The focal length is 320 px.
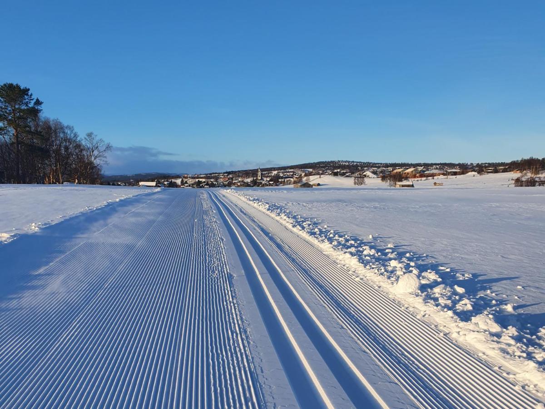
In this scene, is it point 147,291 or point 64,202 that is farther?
point 64,202

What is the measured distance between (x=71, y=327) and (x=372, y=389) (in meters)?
3.85

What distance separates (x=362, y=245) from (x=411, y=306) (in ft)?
14.3

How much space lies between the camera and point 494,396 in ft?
10.3

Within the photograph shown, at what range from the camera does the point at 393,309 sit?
16.8ft

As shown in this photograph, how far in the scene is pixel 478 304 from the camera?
529cm

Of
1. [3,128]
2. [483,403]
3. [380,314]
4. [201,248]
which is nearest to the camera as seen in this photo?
[483,403]

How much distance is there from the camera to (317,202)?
27.0 metres

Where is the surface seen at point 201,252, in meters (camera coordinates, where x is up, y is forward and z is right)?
(-1.25, 8.41, -1.84)

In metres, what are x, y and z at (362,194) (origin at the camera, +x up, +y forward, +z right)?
(1.19, 39.44, 10.99)

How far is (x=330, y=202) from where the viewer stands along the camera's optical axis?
2755cm

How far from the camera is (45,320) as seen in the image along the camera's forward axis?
14.9 ft

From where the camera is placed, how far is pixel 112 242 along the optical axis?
959 cm

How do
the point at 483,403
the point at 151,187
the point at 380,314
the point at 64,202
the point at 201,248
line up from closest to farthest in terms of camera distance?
1. the point at 483,403
2. the point at 380,314
3. the point at 201,248
4. the point at 64,202
5. the point at 151,187

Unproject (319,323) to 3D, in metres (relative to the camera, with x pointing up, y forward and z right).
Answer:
(-1.65, 4.49, 0.66)

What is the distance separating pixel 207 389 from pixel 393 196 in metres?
35.6

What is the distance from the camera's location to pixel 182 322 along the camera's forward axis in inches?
176

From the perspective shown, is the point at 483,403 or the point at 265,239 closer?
the point at 483,403

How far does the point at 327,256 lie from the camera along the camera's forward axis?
829 centimetres

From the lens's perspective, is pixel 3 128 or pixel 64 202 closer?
pixel 64 202

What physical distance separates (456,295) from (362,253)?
2963mm

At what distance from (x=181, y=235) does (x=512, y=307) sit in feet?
29.0

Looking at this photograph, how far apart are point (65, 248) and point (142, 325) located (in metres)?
5.81
